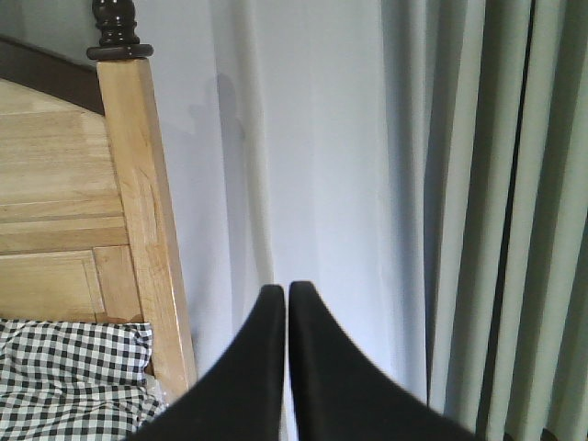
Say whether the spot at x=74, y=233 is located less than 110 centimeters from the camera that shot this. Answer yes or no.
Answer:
yes
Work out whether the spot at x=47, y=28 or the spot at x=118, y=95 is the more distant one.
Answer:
spot at x=47, y=28
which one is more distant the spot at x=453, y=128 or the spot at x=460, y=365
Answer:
spot at x=460, y=365
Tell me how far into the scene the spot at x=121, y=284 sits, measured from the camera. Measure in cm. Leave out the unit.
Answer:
75.8
